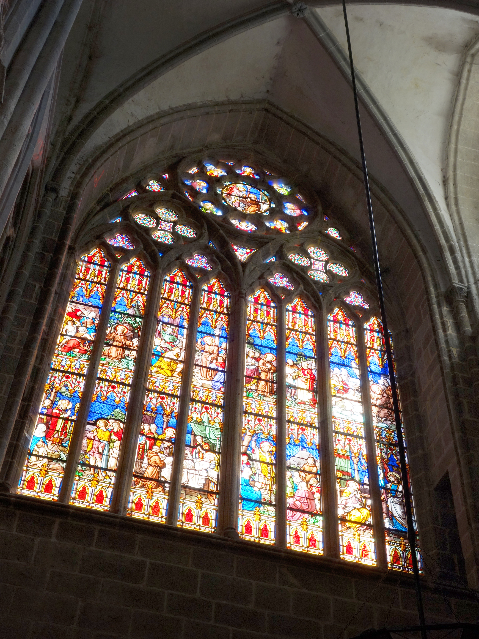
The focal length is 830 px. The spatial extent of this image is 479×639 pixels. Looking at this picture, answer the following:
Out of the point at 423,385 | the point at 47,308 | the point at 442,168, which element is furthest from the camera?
the point at 442,168

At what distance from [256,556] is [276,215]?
20.0ft

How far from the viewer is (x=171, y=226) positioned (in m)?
11.8

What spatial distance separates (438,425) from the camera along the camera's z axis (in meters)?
9.73

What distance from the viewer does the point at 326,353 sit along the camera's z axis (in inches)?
419

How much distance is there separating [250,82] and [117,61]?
2.28m

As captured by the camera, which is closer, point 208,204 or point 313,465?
point 313,465

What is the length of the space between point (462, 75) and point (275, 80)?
2.84m

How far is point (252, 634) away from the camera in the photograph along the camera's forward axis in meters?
7.44

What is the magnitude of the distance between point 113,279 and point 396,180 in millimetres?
4398

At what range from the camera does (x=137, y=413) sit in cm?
912

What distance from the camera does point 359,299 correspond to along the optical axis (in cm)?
1180

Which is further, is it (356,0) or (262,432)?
(356,0)

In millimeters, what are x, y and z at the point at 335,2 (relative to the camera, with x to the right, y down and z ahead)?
(1344, -4462, 11656)

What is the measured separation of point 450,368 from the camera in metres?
9.95

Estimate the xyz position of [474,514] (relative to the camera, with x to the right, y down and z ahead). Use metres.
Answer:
(2.44, 2.02, 8.59)

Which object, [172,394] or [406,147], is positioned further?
[406,147]

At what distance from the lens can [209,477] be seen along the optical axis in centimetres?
891

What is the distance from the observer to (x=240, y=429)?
9.31 meters

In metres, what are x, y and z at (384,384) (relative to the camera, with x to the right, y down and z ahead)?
(1.86, 0.84, 10.65)

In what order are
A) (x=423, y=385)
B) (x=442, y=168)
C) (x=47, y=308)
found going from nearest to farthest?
(x=47, y=308) < (x=423, y=385) < (x=442, y=168)

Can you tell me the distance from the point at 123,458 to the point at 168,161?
5484 mm

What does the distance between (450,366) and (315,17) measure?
5.45m
